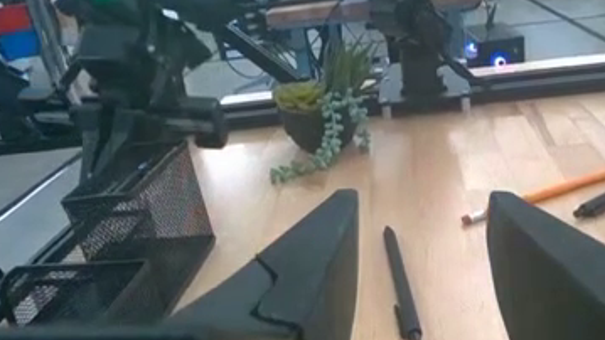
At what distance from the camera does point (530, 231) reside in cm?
8.2

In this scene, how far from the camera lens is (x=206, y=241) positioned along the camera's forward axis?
1.604 ft

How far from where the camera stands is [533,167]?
523 millimetres

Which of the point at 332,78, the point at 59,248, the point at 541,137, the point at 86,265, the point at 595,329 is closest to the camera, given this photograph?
the point at 595,329

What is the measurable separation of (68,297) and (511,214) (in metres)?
0.41

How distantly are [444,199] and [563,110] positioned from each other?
263mm

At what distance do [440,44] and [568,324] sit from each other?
0.67 m

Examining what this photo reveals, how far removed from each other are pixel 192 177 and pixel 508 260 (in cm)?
40.3

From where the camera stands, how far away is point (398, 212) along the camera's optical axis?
49.5cm

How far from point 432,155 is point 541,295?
1.740 ft

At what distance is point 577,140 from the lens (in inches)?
22.11

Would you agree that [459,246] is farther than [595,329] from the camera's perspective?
Yes

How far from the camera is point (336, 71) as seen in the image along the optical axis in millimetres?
643

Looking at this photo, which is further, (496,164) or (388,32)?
(388,32)

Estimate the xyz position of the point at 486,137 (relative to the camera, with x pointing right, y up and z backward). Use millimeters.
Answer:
(214, 38, -618)

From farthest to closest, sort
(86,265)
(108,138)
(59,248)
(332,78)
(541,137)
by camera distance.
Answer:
(332,78), (541,137), (59,248), (108,138), (86,265)

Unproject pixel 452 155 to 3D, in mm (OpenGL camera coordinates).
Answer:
(164, 16, -585)

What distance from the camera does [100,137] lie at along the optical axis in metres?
0.49

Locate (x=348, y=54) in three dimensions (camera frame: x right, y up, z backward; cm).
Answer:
(5.5, 13.8, -64.8)

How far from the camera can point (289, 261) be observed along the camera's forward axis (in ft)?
0.25

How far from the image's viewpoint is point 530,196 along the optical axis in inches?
18.29

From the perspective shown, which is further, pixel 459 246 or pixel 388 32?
pixel 388 32

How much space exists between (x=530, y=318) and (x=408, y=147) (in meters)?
0.56
